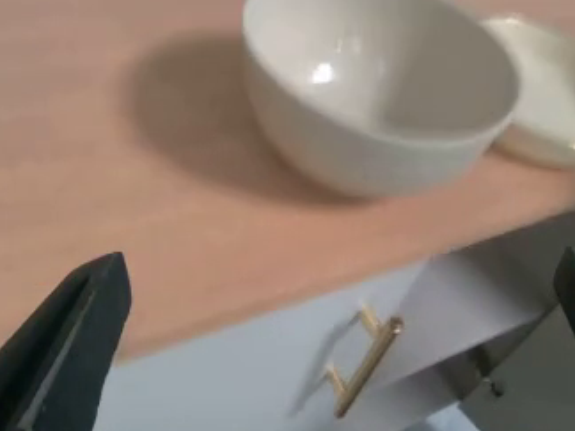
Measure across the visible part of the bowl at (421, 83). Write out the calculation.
True size: about 13.5 cm
Endpoints: (247, 83), (519, 83)
Size in pixels = 519 - 247 = 272 px
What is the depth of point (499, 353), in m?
0.904
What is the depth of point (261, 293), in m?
0.247
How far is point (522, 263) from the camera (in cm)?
81.5
